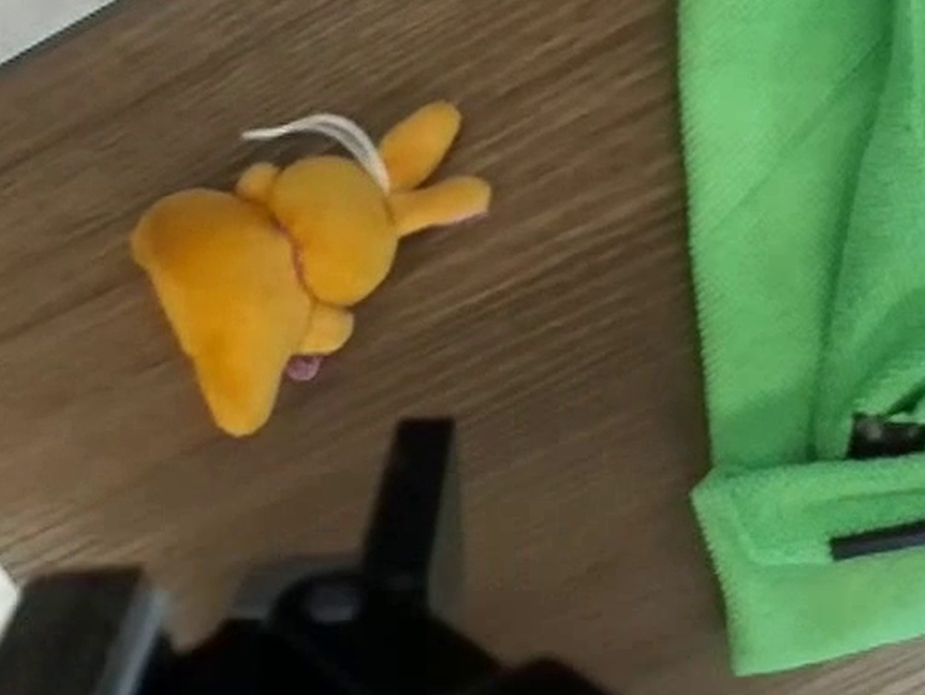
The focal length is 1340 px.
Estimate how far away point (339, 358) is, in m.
0.356
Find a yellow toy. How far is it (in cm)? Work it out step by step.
Position in the image: (264, 259)
Opposite edges: (180, 341), (428, 104)
Apparent span = √((428 - 180)² + (341 - 104)²) = 343 px
Physical span ≈ 8.4 cm
Depth = focal length · physical span / apparent span = 1340 · 8.4 / 343 = 32.8 cm
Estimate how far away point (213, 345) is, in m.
0.328
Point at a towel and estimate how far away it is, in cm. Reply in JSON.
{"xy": [874, 204], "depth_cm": 33.0}
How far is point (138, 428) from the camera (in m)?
0.366
